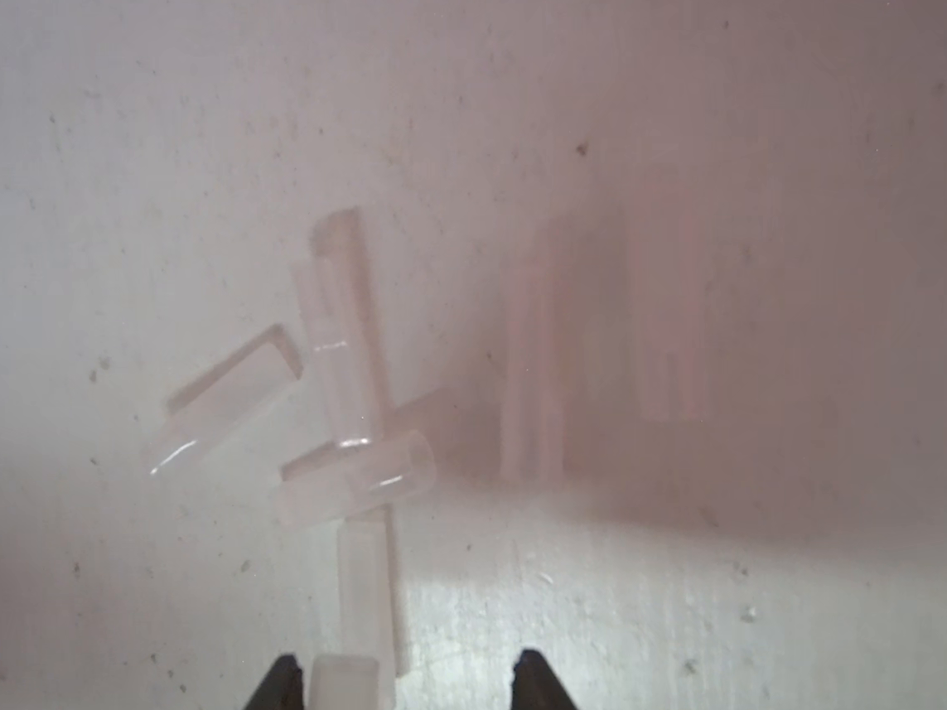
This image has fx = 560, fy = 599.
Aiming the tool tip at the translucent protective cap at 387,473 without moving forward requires 0.7 centimetres left and 0.6 centimetres up.
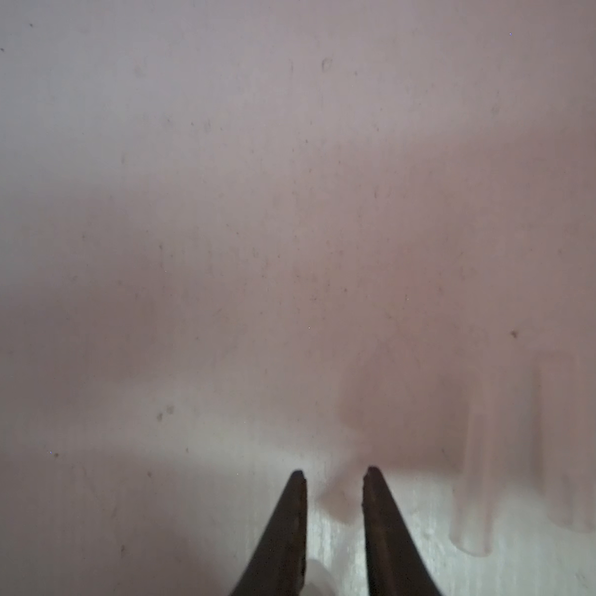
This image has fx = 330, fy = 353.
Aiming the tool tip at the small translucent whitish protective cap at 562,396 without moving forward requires 7.0 centimetres right and 1.5 centimetres up.
